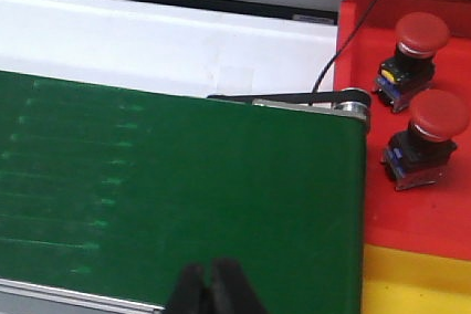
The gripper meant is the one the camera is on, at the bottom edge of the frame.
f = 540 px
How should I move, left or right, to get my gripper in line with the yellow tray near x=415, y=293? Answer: right
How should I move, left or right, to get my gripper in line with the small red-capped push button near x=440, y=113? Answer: right
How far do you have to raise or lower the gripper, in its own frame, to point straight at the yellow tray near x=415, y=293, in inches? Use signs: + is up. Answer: -5.7
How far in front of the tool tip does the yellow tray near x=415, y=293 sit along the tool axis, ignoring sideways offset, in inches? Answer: 8.5
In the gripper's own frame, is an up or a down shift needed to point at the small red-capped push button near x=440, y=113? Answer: down
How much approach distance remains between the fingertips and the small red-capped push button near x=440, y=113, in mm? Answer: 248
